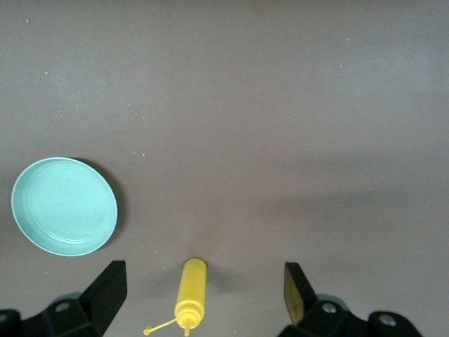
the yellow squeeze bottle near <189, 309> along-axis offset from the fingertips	229 mm
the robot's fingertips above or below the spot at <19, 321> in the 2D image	above
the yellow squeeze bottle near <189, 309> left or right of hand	left
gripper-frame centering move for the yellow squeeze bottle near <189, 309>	43 mm to the left and 181 mm down
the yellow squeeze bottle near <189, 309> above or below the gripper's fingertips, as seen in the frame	below
